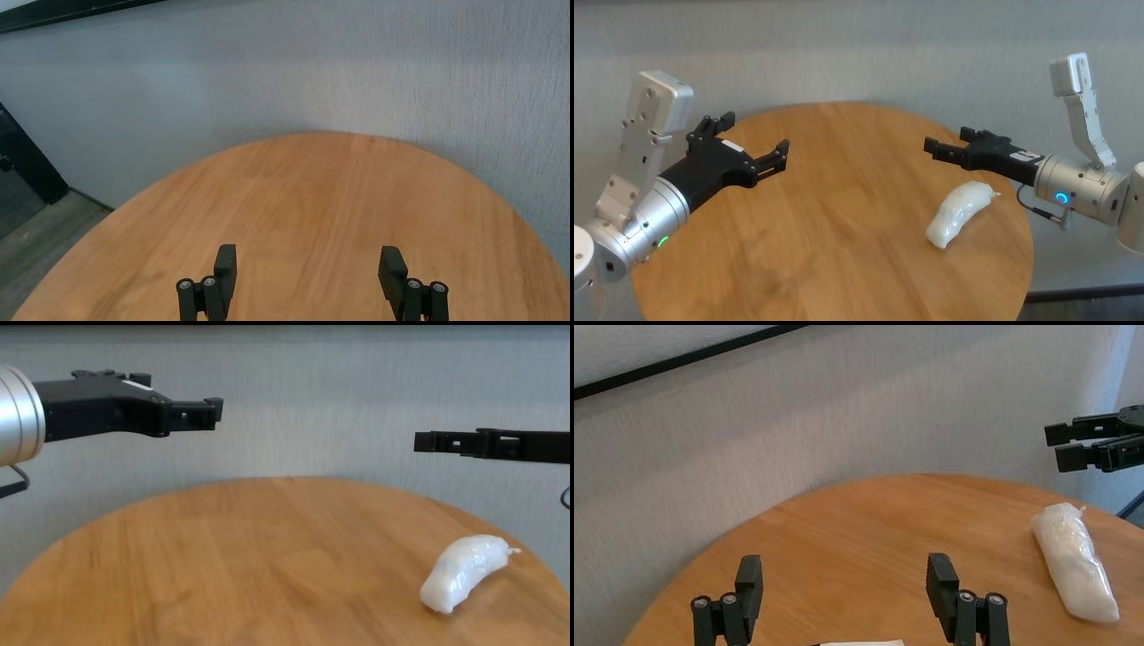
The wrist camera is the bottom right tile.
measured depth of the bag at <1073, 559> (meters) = 0.39
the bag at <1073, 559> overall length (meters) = 0.12
